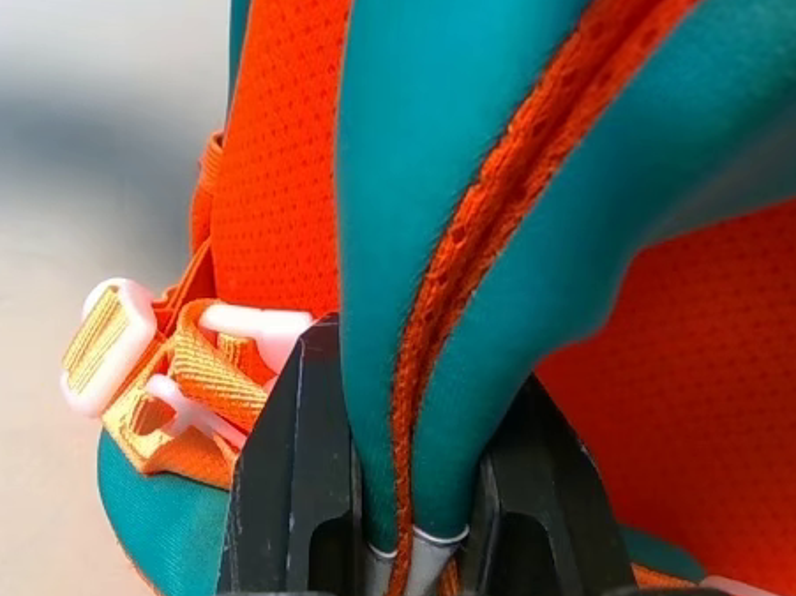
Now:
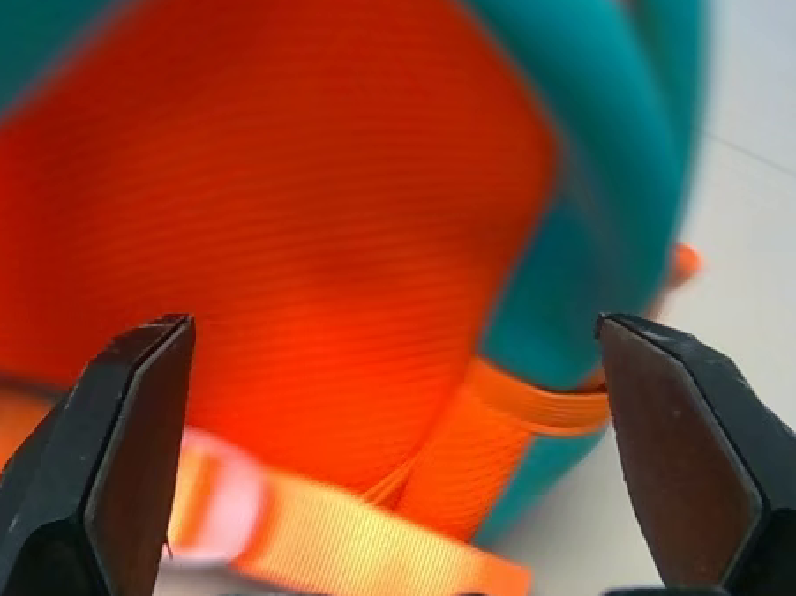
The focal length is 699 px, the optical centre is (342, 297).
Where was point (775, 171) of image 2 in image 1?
out of view
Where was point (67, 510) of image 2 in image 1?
on the gripper
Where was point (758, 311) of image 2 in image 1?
out of view
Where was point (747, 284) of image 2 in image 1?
out of view
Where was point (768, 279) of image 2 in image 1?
out of view
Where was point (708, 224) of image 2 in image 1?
out of view
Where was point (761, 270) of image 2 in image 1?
out of view
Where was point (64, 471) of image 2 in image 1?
on the gripper
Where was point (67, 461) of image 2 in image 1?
on the gripper
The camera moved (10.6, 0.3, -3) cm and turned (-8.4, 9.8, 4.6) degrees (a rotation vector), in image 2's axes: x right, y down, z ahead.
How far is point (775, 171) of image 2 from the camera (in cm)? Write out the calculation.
Same point in image 1: out of view, so can't triangulate
Depth ≈ 46.9 cm
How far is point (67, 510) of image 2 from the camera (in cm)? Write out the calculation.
Same point in image 1: it moves with the camera, so can't triangulate
Depth ≈ 7.8 cm
